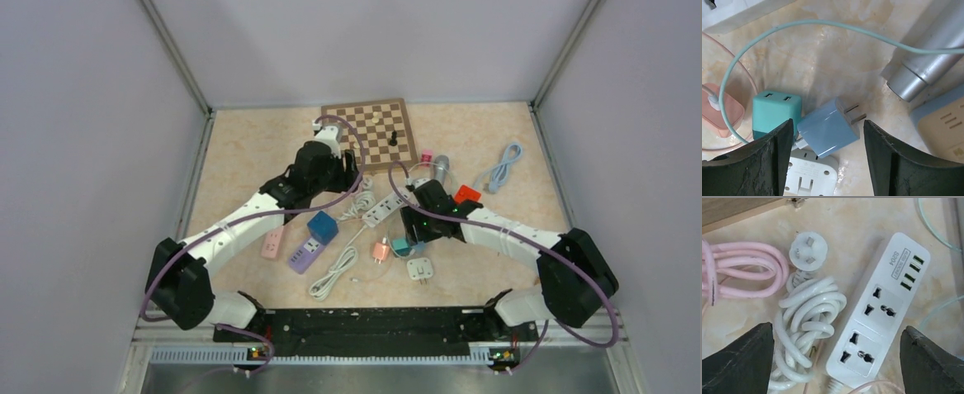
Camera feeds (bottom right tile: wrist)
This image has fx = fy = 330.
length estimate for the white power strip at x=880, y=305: 16 centimetres.
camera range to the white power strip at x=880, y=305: 32 centimetres.
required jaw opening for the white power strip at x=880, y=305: 5 centimetres.
